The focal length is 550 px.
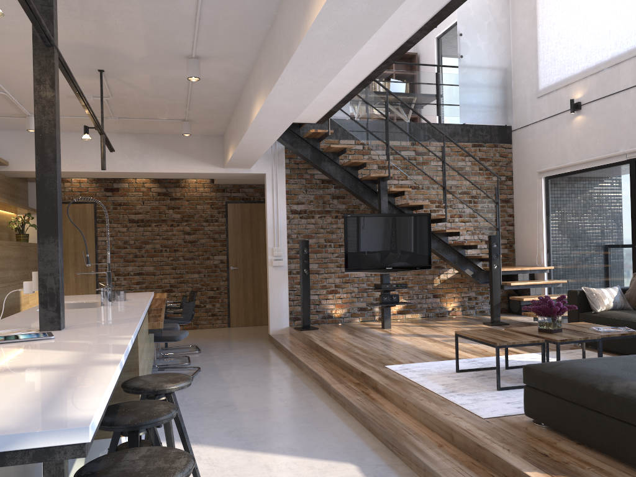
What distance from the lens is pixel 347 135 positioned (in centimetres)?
801

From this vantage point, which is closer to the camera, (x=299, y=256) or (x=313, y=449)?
(x=313, y=449)

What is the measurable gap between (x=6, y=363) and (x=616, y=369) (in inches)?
114

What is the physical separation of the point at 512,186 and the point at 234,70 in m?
5.47

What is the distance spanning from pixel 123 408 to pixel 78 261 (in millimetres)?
7048

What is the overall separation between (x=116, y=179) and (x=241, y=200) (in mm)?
2025

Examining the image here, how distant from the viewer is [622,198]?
22.0ft

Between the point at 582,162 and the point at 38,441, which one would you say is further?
the point at 582,162

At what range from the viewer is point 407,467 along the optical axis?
3188 mm

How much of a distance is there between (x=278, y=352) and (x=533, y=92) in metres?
5.33

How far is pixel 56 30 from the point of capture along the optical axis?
279cm

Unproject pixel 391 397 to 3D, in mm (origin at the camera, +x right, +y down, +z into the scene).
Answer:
(555, 1134, 4156)

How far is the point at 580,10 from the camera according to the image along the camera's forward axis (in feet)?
23.6

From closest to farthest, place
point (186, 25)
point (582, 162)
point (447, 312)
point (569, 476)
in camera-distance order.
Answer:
point (569, 476) → point (186, 25) → point (582, 162) → point (447, 312)

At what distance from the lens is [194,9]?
3596 mm

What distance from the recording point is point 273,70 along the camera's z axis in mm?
3846

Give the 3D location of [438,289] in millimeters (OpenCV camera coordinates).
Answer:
(1824, 640, 8357)

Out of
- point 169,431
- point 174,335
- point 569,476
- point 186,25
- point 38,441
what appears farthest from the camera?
point 174,335

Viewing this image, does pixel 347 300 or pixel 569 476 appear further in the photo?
pixel 347 300

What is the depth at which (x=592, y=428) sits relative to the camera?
2786 mm

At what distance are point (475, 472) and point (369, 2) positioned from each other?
7.85ft

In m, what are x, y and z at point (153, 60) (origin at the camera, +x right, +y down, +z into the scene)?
(-1.36, -1.54, 4.54)

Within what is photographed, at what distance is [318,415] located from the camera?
4.24m
